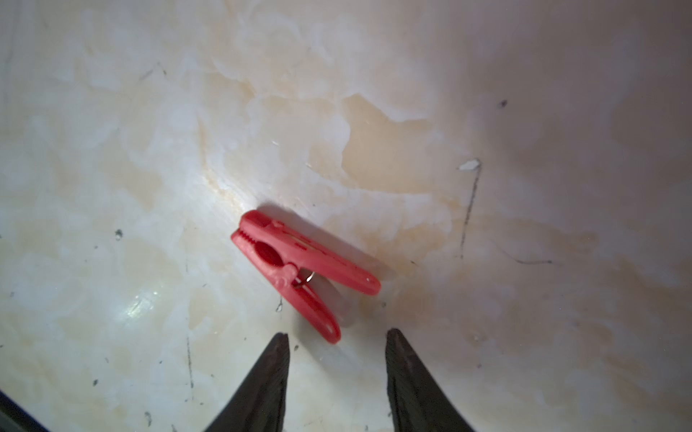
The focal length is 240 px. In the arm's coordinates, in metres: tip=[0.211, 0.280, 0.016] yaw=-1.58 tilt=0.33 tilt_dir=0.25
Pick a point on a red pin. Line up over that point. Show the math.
Red pin: at (296, 266)
Where the gripper would land: (342, 340)
Error right in the image ≈ -0.017 m
Error up in the image ≈ 0.031 m
Image right, in the arm's axes = (cos(yaw), sin(yaw)) = (cos(-1.58), sin(-1.58)) = (-0.009, -1.000)
Image up, in the arm's axes = (-sin(yaw), cos(yaw)) = (1.000, -0.009)
Move = error right · image right + error up · image up = -0.017 · (-0.009, -1.000) + 0.031 · (1.000, -0.009) = (0.031, 0.017) m
Target = tip + move = (0.211, 0.280) + (0.031, 0.017) = (0.242, 0.297) m
Length of the move = √(0.031² + 0.017²) = 0.035 m
Already lined up (within 0.02 m)? 0.035 ≥ 0.02, so no
